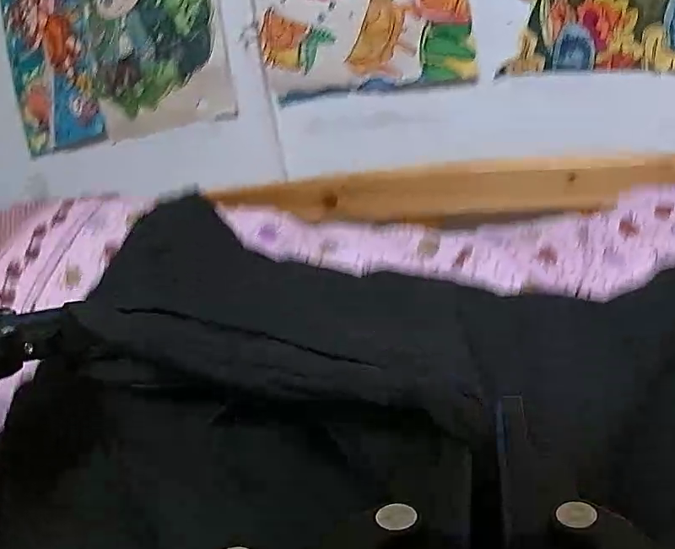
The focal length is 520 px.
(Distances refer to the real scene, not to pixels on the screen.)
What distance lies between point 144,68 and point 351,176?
33.4cm

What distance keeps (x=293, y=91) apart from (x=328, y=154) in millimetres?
88

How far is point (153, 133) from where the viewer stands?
68.4 cm

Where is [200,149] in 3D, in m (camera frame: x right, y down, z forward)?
(-0.189, -0.163, 0.671)

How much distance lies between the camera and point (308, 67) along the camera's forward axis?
583mm

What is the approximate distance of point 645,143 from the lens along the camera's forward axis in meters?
0.50

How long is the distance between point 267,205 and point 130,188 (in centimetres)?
24.0

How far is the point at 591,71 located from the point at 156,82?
0.55 metres

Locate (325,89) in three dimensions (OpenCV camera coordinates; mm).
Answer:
(-21, -214, 589)

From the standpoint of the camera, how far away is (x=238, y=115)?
63.5 cm

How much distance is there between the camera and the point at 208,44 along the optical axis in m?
0.61

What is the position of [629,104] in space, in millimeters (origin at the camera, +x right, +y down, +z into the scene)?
(312, -192, 488)

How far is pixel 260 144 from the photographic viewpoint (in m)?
0.64

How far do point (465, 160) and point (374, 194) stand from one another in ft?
0.38

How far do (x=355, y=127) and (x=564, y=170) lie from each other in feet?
0.81

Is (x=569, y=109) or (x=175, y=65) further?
(x=175, y=65)

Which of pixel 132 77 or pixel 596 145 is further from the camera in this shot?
pixel 132 77

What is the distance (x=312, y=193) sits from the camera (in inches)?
25.14

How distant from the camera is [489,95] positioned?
0.54m

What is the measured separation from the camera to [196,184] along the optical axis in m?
0.70

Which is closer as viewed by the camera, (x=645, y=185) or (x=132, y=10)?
(x=645, y=185)
